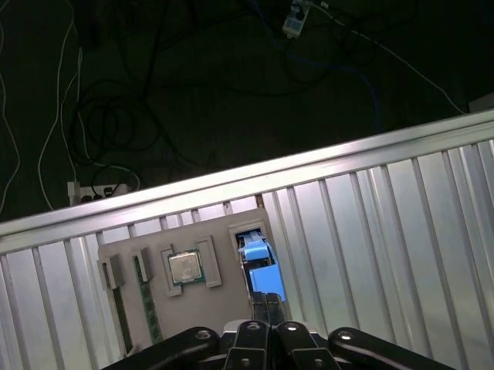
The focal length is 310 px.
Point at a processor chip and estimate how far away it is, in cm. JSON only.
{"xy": [186, 267], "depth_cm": 34.9}
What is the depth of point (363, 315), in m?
0.371
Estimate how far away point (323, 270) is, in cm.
37.1
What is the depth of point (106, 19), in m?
1.216
